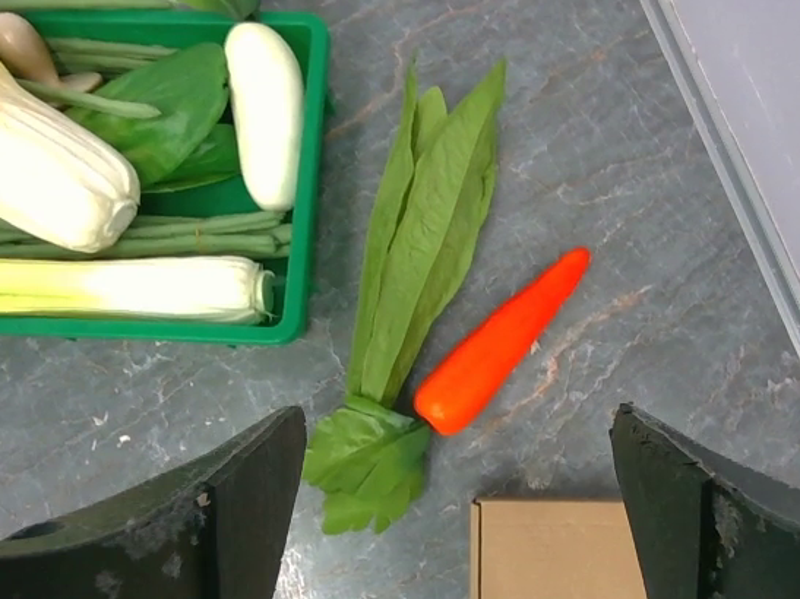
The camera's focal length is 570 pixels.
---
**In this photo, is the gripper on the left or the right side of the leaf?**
Right

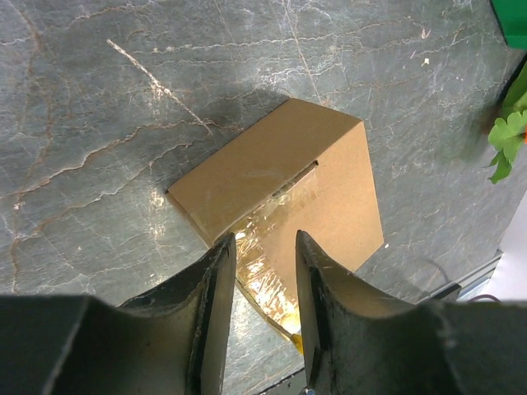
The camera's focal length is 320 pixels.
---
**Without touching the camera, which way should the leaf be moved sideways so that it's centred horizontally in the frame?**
Left

